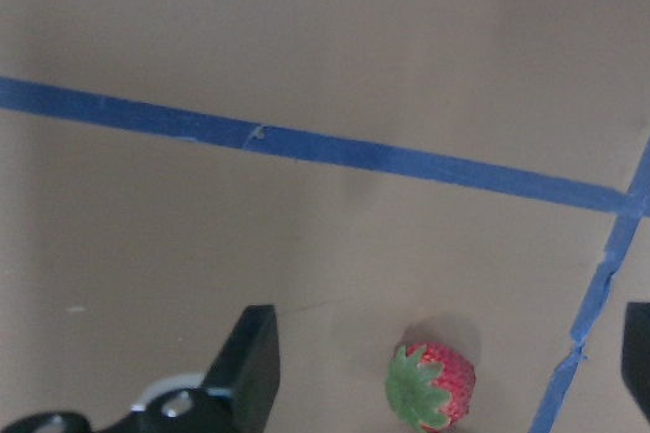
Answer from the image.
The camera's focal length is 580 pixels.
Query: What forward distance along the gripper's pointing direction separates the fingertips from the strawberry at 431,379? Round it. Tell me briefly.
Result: That'd be 4 centimetres.
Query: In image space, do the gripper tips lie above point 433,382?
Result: Yes.
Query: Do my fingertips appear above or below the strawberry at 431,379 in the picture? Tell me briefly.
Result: The fingertips appear above the strawberry at 431,379 in the picture.
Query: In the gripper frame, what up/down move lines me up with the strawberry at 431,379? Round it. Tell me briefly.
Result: It's 4 centimetres down.
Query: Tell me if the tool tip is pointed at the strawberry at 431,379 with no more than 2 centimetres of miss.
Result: No.
